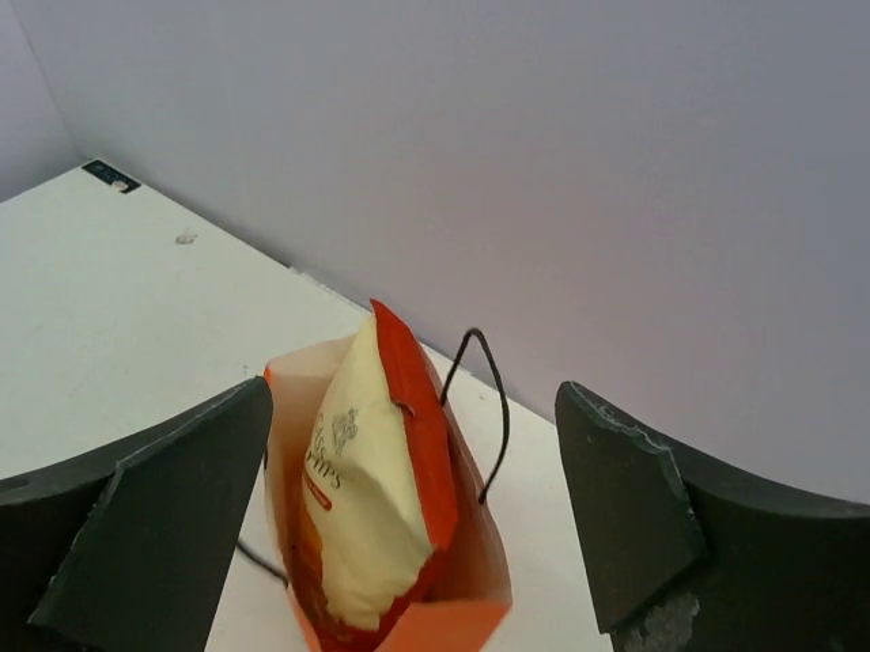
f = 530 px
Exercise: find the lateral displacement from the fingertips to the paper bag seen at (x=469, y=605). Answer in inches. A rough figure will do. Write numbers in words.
right by one inch

